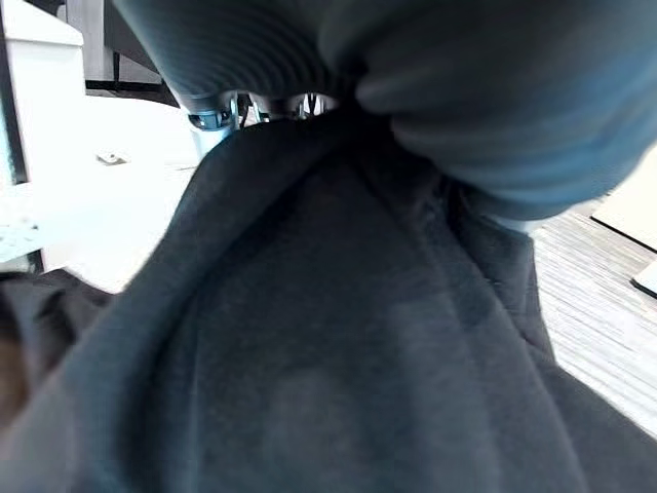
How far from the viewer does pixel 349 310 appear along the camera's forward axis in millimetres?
66

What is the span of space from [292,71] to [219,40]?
0.015 meters

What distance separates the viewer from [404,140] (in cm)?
6.2

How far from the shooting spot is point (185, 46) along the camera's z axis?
6.5 cm

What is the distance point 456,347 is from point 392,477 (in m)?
0.025

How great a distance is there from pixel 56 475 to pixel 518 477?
0.259 feet

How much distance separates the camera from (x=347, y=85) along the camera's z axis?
0.226ft

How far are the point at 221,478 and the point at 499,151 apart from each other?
0.242 ft

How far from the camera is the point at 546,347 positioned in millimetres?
78

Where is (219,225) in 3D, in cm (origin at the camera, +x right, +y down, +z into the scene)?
(-2.4, -0.8, 6.6)

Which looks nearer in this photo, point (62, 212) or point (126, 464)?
point (126, 464)

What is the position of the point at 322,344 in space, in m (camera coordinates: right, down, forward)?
(-0.002, 0.016, 0.062)

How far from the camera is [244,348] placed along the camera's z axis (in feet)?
0.202

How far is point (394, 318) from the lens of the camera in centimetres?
6.4

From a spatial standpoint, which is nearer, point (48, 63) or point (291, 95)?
point (291, 95)

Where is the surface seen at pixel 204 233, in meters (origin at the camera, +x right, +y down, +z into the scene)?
(-0.027, -0.006, 0.066)

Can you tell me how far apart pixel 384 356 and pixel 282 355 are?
0.019 m

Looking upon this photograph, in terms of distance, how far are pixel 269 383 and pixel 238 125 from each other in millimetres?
71

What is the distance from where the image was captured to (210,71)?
0.228 feet

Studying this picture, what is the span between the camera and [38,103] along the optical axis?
0.560 feet

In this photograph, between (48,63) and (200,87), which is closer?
(200,87)
